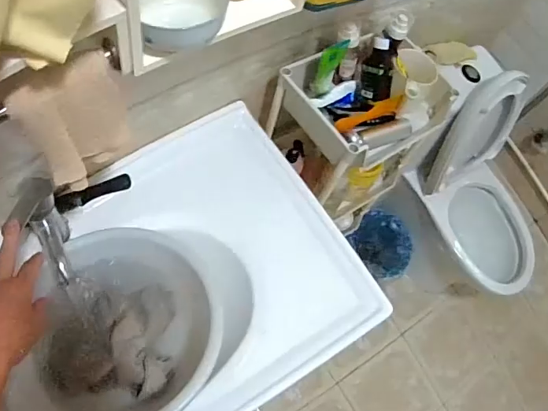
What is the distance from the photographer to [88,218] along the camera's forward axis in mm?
737

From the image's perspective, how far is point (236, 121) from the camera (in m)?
0.864

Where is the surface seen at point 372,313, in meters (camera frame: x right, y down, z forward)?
(0.165, 0.172, 0.770)

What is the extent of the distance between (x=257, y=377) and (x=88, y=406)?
0.889 feet

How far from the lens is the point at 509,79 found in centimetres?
117.1

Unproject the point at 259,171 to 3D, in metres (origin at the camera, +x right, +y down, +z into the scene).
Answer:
(-0.024, -0.058, 0.826)

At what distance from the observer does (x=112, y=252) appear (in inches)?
29.74

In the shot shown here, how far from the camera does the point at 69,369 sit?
673mm

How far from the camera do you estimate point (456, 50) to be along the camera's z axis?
1.224 metres

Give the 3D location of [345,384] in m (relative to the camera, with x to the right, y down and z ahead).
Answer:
(0.251, 0.591, 1.543)

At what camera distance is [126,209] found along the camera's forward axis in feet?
2.490

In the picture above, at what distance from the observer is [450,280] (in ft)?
6.126

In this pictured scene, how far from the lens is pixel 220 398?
672mm
